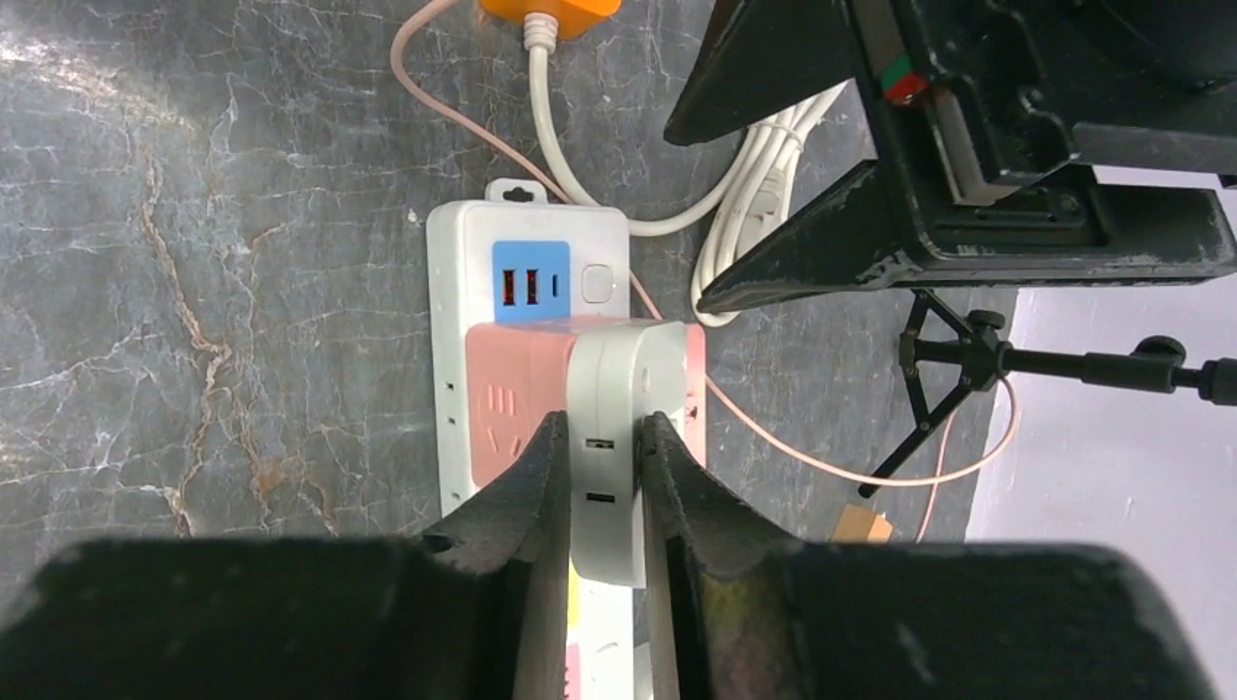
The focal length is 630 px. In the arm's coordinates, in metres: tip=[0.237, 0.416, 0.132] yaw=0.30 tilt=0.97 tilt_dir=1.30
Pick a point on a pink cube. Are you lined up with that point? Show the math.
Pink cube: at (503, 397)
Going straight down, the gripper lands at: (416, 365)
Error right in the image: about 0.010 m
Error up in the image: about -0.005 m
Image right, in the arm's axes = (cos(yaw), sin(yaw)) = (cos(0.30), sin(0.30)) = (0.955, 0.296)
Image up, in the arm's axes = (-sin(yaw), cos(yaw)) = (-0.296, 0.955)
Move = error right * image right + error up * image up = 0.010 * (0.955, 0.296) + (-0.005) * (-0.296, 0.955) = (0.011, -0.002) m
Goal = tip + move = (0.237, 0.416) + (0.011, -0.002) = (0.248, 0.414) m
Distance to move = sqrt(0.011^2 + (-0.002)^2) = 0.011 m
Lined up (within 0.02 m)? 0.011 < 0.02, so yes
